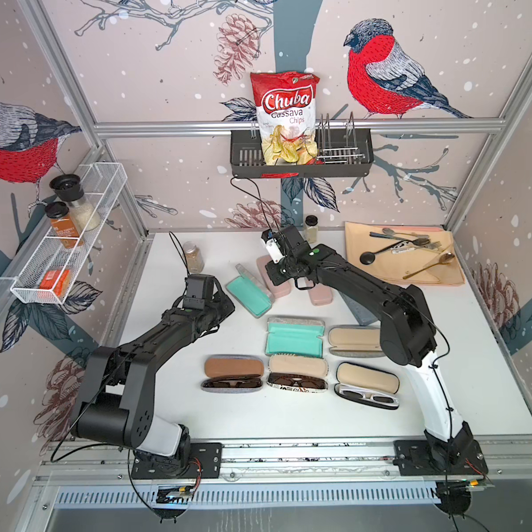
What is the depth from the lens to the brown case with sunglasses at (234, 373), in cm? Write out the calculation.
Physical size ≈ 17.1 cm
Edges: (202, 373), (265, 373)
Apparent size = 265 - 202 = 63 px
Focal length ≈ 320 px
Depth = focal length · physical size / apparent size = 320 · 17.1 / 63 = 86.9 cm
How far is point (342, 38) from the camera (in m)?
0.81
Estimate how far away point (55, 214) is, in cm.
69.6
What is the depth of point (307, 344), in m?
0.92
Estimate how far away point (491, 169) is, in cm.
103.5
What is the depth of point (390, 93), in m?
0.91
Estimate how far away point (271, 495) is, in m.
0.71
